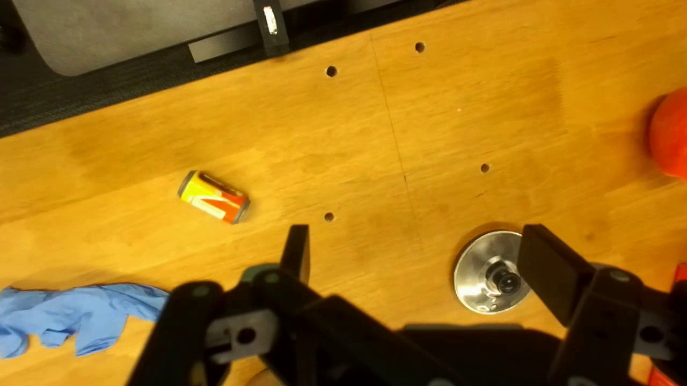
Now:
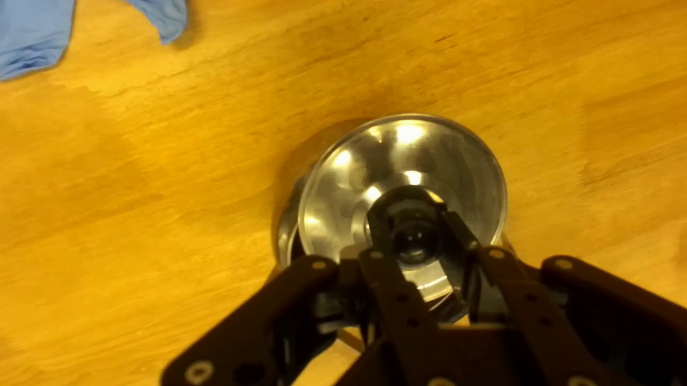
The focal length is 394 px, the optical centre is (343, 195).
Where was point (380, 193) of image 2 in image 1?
out of view
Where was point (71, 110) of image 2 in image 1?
[120, 365]
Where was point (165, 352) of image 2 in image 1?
out of view
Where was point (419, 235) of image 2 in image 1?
moved
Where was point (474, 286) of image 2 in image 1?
on the gripper
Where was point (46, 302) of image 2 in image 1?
out of view
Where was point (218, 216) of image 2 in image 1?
out of view
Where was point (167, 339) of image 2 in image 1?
out of view
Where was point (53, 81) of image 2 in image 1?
[112, 351]
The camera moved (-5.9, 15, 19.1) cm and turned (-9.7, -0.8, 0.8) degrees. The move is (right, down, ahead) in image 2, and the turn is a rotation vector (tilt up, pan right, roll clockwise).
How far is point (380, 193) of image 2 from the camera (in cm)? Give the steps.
Same point in image 1: out of view, so can't triangulate
Estimated depth ≈ 17.4 cm
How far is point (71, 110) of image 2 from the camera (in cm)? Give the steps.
Same point in image 1: (120, 365)
Lens distortion: small
With the camera's turn undone = (120, 365) rotated by (9.7, 0.8, -0.8) degrees = (141, 292)
Parallax in y = 292 - 110 = 182 px
Pixels from centre = 292 - 195 = 97 px
Depth = (focal length × move down - pixels from centre × move ahead) / parallax = (394 × 15 - 97 × 19.1) / 182 = (5910 - 1852.7) / 182 = 4057.3 / 182 = 22.3 cm
